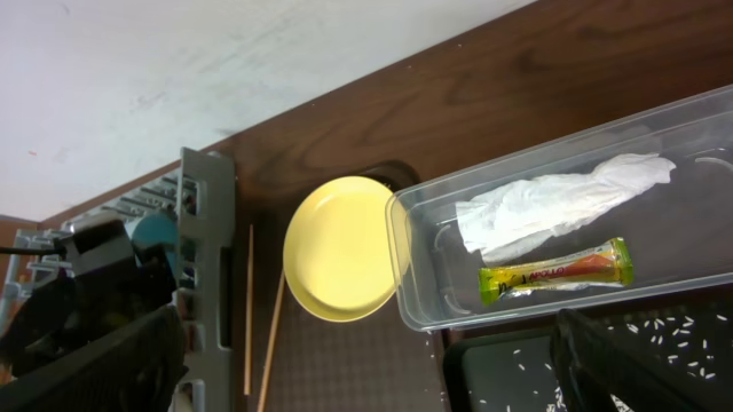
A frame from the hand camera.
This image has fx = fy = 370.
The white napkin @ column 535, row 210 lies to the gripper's right.
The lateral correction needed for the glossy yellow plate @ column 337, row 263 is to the left.
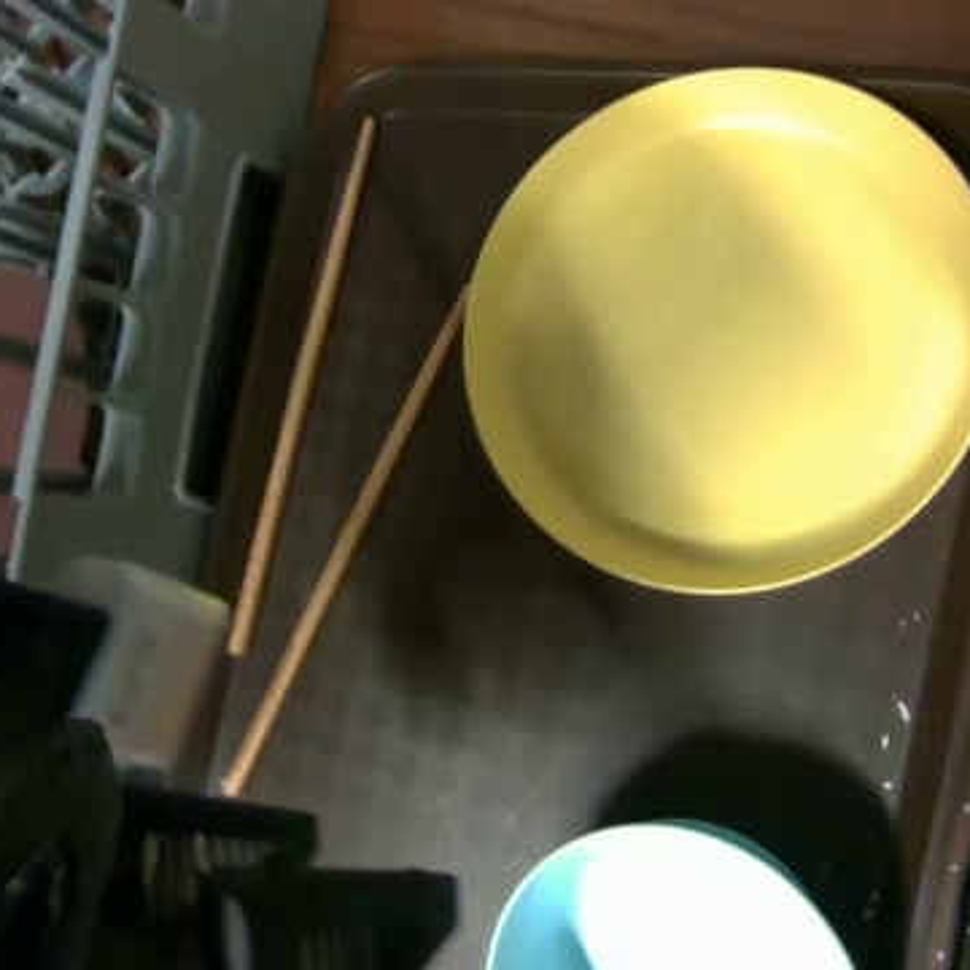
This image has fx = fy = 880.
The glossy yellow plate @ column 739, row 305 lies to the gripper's right.
